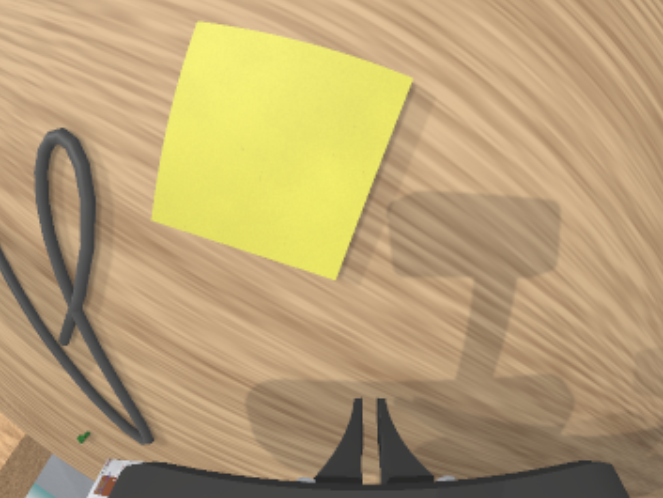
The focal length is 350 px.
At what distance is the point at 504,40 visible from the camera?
8.4 cm

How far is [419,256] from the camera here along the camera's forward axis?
11.2cm

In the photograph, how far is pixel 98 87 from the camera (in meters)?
0.096

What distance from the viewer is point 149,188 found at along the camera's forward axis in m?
0.109

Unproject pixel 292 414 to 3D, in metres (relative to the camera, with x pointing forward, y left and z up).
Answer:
(0.142, 0.018, -0.073)

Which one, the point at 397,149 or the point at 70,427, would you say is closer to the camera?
the point at 397,149

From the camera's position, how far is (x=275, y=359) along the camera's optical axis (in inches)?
5.15

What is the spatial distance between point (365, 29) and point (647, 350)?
7.55 inches

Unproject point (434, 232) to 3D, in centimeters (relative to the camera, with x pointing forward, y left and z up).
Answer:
(10.8, -3.3, 0.6)

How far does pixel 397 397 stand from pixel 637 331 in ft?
0.402

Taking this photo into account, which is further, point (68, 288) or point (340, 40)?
point (68, 288)

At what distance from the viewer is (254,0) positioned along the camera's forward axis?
3.38 inches

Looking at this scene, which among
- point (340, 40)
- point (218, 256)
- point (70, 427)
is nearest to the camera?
point (340, 40)

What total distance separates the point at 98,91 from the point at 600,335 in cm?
22.4

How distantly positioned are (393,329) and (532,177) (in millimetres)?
73

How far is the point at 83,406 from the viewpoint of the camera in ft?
0.517

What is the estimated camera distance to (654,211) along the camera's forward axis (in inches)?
3.78

